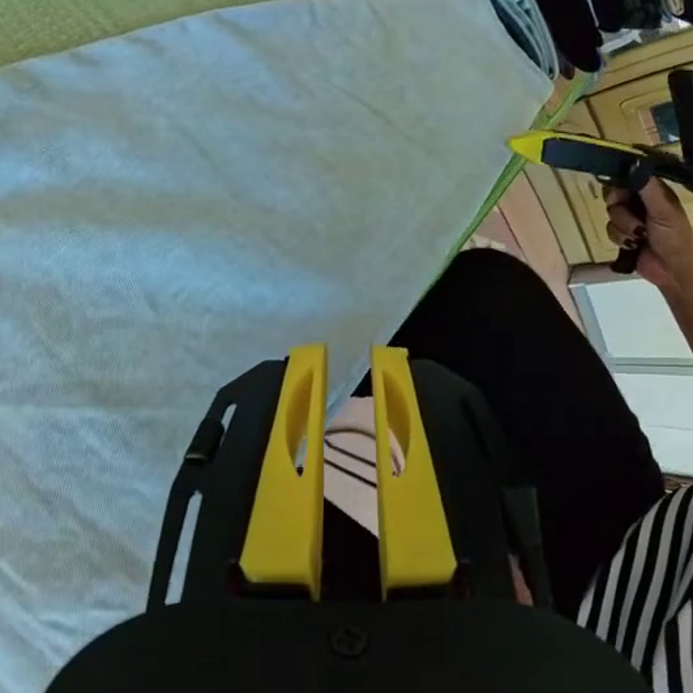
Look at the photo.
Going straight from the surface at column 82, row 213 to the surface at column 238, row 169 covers 0.107m.
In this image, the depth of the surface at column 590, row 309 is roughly 1.696m.
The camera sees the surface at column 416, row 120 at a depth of 0.314m.
